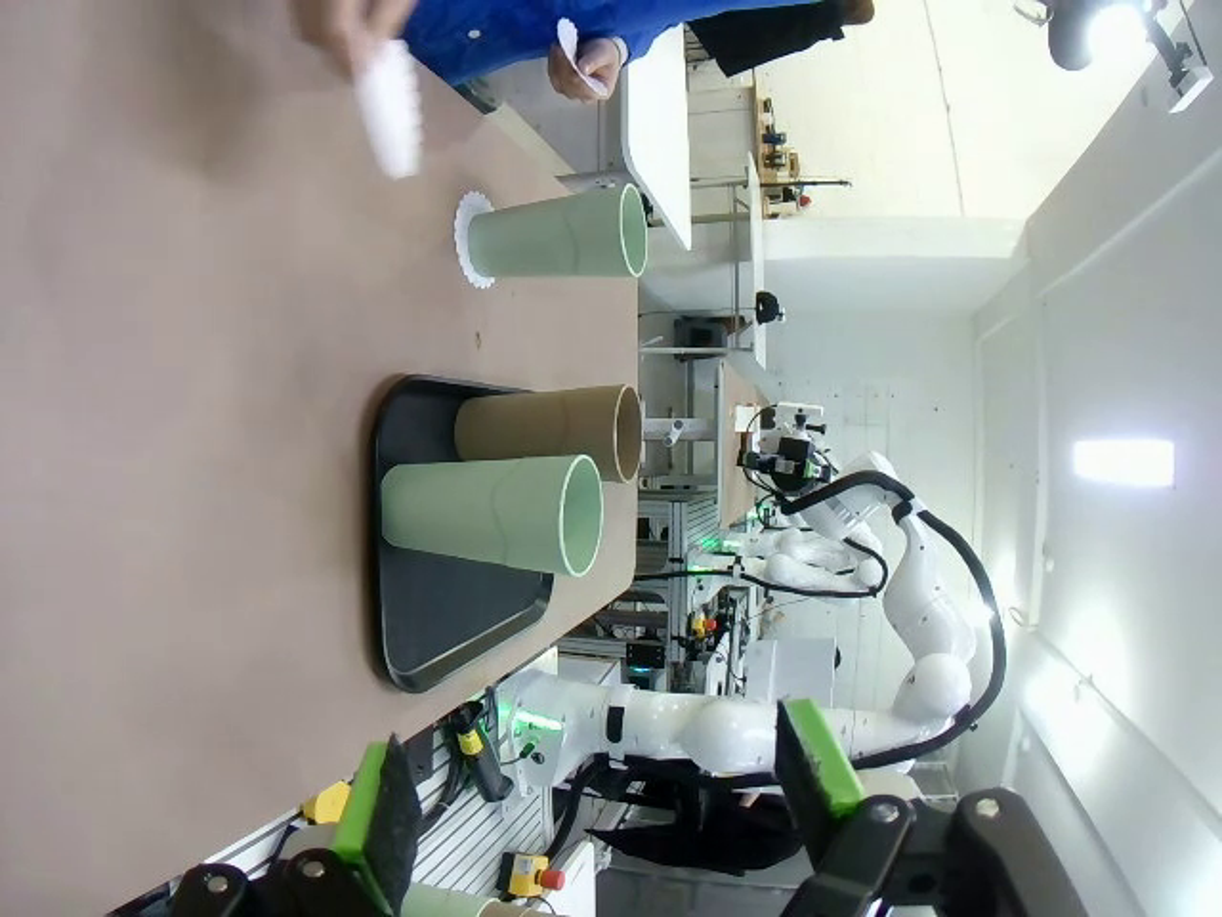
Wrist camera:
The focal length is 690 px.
The camera is separated from the brown-tan cup at (579, 421) by 0.565 metres.
In the depth comparison of the black tray and the mint green cup at (527, 514), the closer one is the mint green cup.
End to end, the mint green cup at (527, 514) spans about 0.164 metres.
The real width of the mint green cup at (527, 514) is roughly 0.068 metres.
distance from the brown-tan cup at (579, 421) to the black tray at (443, 610) is roughly 0.213 metres
